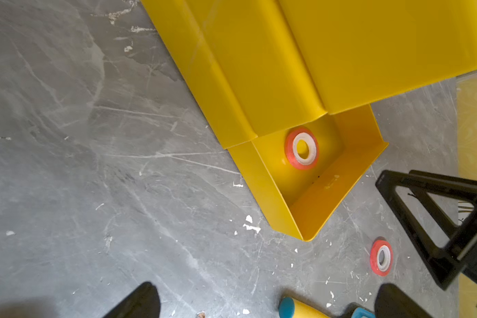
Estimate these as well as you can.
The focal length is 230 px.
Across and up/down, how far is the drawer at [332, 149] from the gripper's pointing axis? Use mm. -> right 104 millimeters, down 49 millimeters
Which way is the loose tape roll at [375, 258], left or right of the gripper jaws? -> right
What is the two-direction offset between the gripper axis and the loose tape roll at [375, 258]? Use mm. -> right 186 millimeters, down 215 millimeters
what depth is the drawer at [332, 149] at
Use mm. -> 351 millimeters
